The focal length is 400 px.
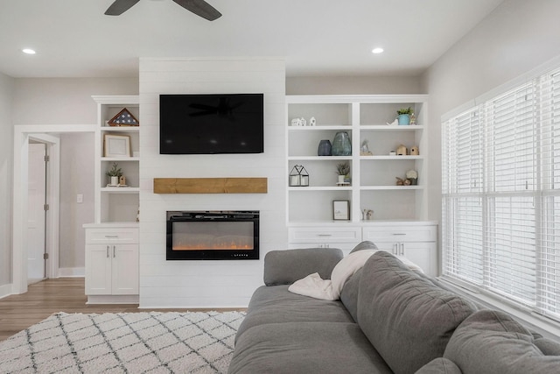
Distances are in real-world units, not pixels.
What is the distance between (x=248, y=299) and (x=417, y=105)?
312cm

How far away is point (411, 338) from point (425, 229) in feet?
10.9

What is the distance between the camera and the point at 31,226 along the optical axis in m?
5.99

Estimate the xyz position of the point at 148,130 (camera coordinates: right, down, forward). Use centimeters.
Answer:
(-146, -63, 442)

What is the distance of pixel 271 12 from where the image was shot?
3.33m

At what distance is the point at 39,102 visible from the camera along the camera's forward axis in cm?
512

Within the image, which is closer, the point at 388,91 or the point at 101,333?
the point at 101,333

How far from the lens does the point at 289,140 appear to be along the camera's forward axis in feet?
16.8

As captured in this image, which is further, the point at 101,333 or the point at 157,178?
the point at 157,178

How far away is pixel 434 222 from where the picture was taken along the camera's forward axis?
446 centimetres

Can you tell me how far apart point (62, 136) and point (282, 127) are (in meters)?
3.75

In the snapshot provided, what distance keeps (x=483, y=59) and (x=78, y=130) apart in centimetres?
464

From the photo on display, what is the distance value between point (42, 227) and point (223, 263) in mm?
3352

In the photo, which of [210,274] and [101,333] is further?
[210,274]

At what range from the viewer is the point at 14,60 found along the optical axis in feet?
14.8

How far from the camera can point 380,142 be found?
16.9ft

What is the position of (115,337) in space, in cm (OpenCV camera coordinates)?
(-138, 126, 335)

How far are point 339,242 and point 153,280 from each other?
2.09 meters

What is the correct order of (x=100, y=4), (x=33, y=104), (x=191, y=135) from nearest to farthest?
(x=100, y=4)
(x=191, y=135)
(x=33, y=104)

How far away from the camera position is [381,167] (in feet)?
16.8

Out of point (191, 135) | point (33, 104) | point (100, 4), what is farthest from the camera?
point (33, 104)

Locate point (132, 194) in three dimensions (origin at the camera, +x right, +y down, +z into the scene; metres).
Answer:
(-1.91, 0.10, 5.16)

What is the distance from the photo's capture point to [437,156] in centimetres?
445
